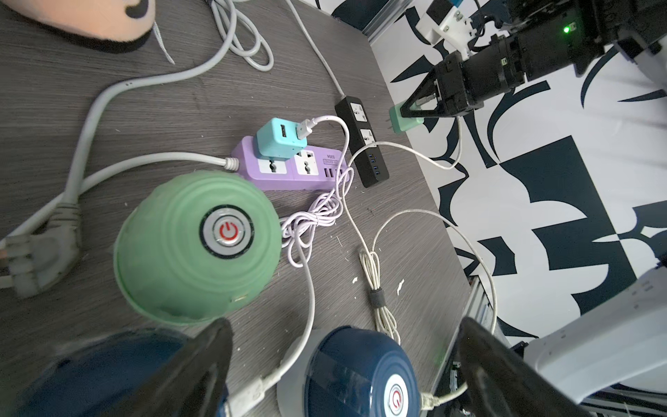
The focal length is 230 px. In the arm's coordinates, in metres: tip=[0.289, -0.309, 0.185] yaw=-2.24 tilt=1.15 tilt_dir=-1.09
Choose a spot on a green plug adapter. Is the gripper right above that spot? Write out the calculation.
Green plug adapter: pixel (405, 120)
Going straight down, the gripper lands at: (210, 338)
Offset right in the picture ≈ 0.183 m
Offset up in the picture ≈ 0.285 m
Picture right, in the arm's axes = (cos(yaw), sin(yaw)) = (cos(-2.24), sin(-2.24)) = (-0.620, -0.784)
Picture up, in the arm's axes = (-sin(yaw), cos(yaw)) = (0.784, -0.620)
Move = offset right × picture right + offset up × picture up = 0.183 × (-0.620, -0.784) + 0.285 × (0.784, -0.620) = (0.110, -0.320) m
Goal = tip + move = (0.289, -0.309) + (0.110, -0.320) = (0.399, -0.629) m
Length of the move = √(0.110² + (-0.320)²) = 0.338 m
Lined up (within 0.02 m)? 0.338 ≥ 0.02, so no
